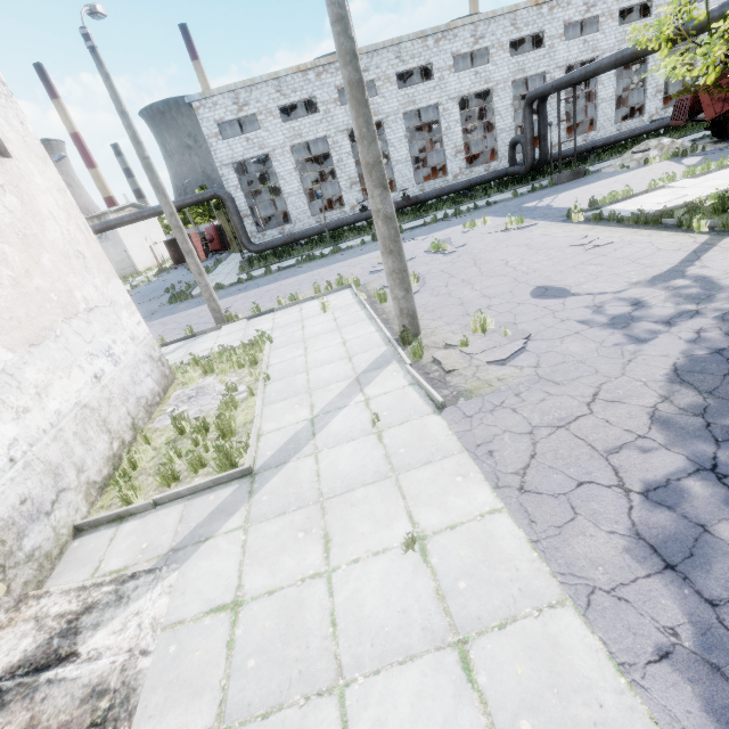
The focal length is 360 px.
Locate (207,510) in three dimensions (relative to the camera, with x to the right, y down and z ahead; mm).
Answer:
(-2190, 2047, 5098)

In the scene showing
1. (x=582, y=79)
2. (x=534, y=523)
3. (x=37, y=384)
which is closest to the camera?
(x=534, y=523)

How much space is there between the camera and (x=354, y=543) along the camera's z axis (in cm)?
402

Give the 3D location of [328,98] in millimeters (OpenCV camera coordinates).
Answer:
(-2624, -19451, 26656)

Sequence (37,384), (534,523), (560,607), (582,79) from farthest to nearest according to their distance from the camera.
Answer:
(582,79), (37,384), (534,523), (560,607)

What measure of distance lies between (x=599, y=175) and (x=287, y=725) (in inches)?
1055

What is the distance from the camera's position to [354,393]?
6.85 metres

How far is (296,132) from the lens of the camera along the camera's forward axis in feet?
89.0

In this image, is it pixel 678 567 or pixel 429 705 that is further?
pixel 678 567

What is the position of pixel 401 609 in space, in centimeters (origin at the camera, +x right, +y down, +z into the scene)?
(33, 221, 329)

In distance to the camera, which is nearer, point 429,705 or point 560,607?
point 429,705

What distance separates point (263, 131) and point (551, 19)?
2309 cm

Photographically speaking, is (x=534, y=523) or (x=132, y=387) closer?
(x=534, y=523)

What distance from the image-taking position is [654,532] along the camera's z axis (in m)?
3.30

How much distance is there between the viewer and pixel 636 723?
2322 millimetres

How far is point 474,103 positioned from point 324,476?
52745 mm

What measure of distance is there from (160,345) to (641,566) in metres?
14.4

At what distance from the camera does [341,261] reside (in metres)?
19.0

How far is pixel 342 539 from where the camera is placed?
13.5 feet

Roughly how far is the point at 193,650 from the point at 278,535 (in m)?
1.28

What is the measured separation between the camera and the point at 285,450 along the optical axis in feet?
19.2

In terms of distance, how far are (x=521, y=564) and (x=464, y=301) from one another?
7.14 metres

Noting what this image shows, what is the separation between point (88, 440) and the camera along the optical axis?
20.4 feet
